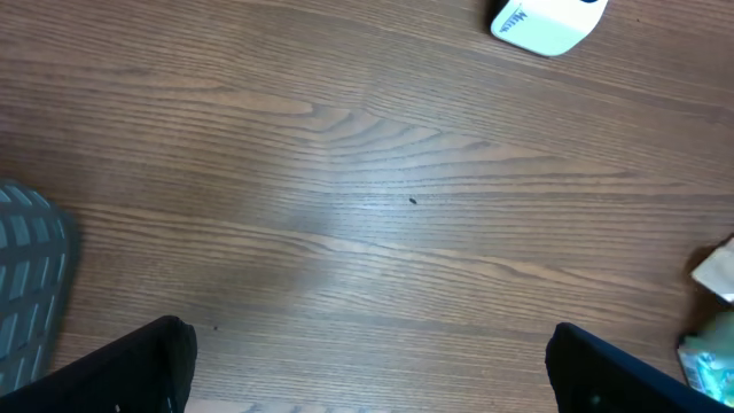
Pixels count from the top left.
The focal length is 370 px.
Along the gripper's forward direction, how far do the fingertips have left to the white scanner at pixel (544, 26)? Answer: 12.9 in
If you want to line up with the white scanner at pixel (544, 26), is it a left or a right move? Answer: right
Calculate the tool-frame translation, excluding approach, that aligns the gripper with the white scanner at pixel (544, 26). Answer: right by 6.7 in, then up by 2.8 in
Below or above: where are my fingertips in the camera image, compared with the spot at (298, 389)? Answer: above
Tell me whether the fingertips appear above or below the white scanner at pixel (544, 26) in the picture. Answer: below
